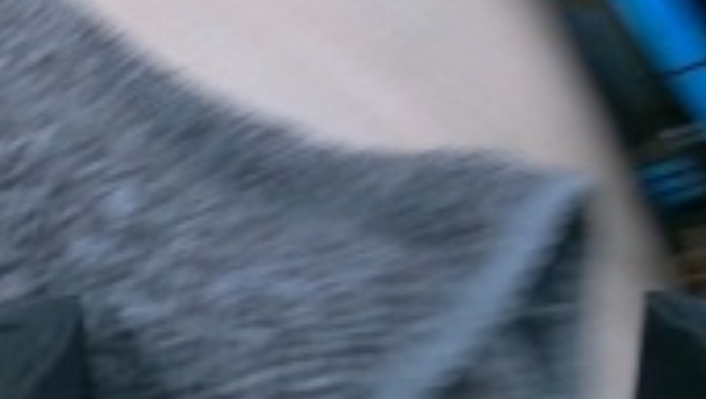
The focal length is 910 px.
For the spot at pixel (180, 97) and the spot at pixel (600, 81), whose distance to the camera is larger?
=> The spot at pixel (600, 81)
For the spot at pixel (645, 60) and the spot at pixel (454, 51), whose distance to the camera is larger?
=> The spot at pixel (454, 51)
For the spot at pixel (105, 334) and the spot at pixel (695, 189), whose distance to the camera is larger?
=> The spot at pixel (695, 189)
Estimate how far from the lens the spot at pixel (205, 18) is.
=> 19.0 cm
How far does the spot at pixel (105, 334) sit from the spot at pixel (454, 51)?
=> 10.3 cm
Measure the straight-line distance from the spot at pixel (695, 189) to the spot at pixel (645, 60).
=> 2.4 cm
